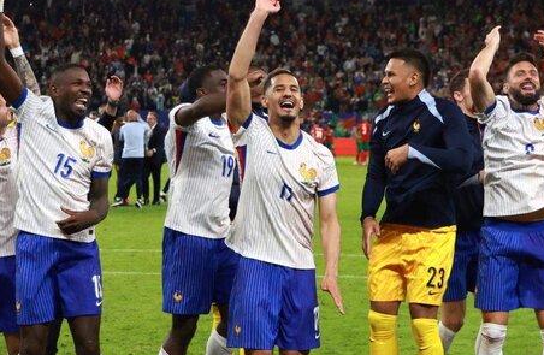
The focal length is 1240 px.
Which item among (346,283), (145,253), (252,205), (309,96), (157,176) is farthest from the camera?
(309,96)

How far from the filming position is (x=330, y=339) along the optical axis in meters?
12.1

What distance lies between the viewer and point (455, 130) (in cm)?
811

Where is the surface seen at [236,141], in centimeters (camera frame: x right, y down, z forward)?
(-21, -22, 754)

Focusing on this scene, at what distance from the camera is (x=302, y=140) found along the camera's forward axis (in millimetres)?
7670

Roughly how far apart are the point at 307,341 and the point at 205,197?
146cm

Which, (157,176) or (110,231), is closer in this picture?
(110,231)

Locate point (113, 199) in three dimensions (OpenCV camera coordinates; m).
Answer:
(-3.49, 0.49, 27.73)

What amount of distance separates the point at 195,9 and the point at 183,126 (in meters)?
49.9

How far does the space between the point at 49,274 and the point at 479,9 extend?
49.3 meters

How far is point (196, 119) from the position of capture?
7915 millimetres

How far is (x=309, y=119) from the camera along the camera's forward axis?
153ft

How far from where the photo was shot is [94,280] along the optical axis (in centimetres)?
756

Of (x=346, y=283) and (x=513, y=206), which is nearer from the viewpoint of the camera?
(x=513, y=206)

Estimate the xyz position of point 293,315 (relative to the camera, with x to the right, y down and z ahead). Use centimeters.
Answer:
(12, 81, 726)

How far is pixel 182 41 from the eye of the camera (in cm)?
5519

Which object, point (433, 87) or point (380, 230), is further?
point (433, 87)

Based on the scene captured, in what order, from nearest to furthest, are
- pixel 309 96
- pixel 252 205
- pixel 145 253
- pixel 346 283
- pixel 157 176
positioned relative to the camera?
pixel 252 205 < pixel 346 283 < pixel 145 253 < pixel 157 176 < pixel 309 96

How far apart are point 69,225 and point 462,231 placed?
332cm

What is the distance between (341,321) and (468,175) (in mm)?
5038

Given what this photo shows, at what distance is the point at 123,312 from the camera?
13.6 meters

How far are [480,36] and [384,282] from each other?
46605 millimetres

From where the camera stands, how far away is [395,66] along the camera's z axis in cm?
818
